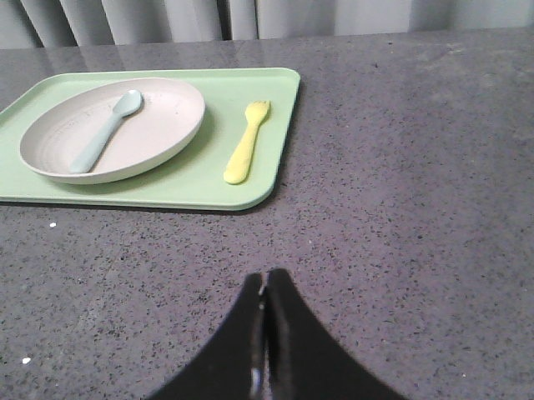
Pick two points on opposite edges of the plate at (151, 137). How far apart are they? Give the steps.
True size ≈ 19.2 cm
Edges: (23, 162), (204, 102)
Apparent size = √((204 − 23)² + (162 − 102)²) = 191 px
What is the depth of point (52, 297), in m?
0.312
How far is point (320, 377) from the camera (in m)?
0.066
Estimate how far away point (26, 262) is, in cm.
34.2
